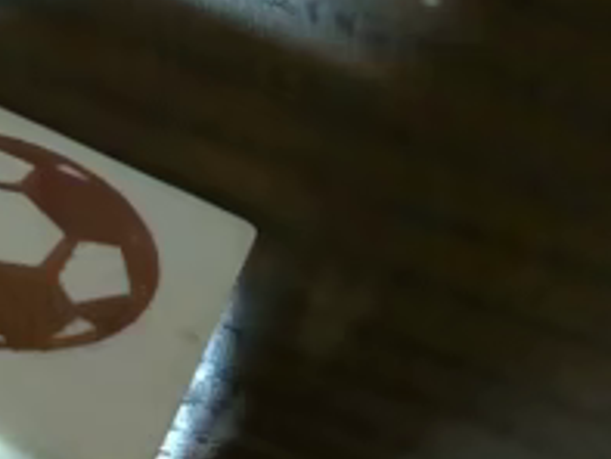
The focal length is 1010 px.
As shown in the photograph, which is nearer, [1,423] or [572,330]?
[1,423]

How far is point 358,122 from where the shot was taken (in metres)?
0.071

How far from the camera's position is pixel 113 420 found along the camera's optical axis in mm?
58

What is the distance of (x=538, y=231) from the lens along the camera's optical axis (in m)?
0.073

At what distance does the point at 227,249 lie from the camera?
0.238ft

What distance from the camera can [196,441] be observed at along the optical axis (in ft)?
0.287

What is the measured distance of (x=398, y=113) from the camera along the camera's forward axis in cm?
7.0

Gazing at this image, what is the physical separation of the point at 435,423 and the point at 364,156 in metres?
0.024

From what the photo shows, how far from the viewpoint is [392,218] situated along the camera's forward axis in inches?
2.92

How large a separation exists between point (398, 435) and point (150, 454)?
31 millimetres

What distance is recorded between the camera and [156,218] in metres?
0.072

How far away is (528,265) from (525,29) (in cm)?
1.7

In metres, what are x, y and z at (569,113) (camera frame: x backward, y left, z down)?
(-0.068, -0.017, -0.008)

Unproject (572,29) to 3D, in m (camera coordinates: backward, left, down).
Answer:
(-0.066, -0.016, -0.013)

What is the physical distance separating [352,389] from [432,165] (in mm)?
21

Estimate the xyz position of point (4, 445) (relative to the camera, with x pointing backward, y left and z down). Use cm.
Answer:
(-5.5, 1.7, 1.2)

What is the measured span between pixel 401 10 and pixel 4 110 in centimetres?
3.1

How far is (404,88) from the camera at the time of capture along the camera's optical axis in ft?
0.227

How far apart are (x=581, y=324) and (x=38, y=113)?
43 millimetres
